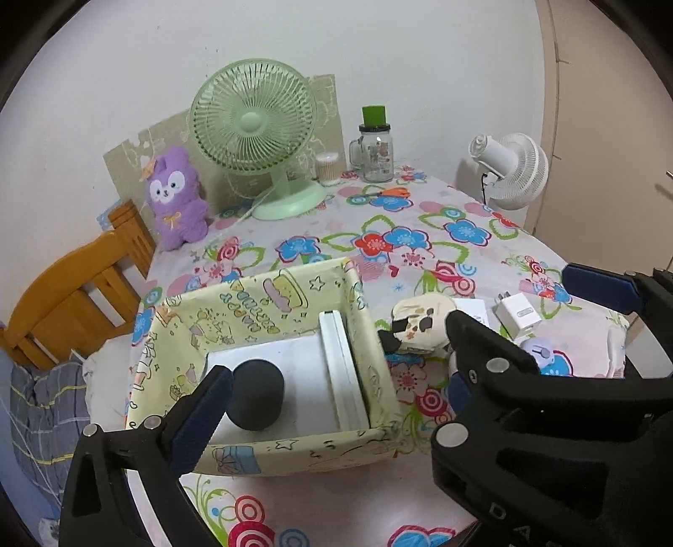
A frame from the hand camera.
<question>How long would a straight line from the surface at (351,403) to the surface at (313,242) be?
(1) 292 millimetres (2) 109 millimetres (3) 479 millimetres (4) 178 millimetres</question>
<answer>(1)</answer>
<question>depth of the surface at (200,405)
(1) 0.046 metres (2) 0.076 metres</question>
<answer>(2)</answer>
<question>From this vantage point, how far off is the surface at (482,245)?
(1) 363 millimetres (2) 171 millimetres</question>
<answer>(1)</answer>
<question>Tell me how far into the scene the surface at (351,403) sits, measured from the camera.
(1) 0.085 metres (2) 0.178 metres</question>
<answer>(2)</answer>
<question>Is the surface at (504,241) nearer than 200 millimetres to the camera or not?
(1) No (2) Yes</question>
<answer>(1)</answer>
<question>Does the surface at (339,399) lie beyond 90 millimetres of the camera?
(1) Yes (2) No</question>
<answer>(1)</answer>
